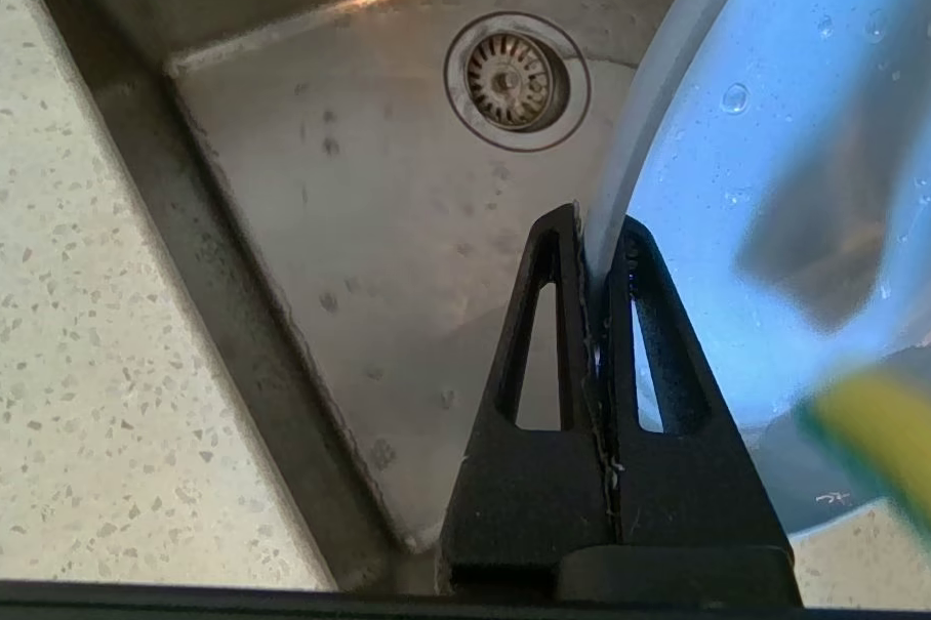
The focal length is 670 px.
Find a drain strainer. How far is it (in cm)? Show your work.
Pixel: (517, 73)
Edge pixels: (446, 63), (587, 99)
Span in pixels = √((587 − 446)² + (99 − 63)²) = 146 px
Real span ≈ 11.8 cm
Depth = focal length × real span ÷ span in pixels = 670 × 11.8 ÷ 146 = 54.2 cm
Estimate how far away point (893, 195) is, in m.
0.191
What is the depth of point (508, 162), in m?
0.522
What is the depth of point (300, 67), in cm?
49.4
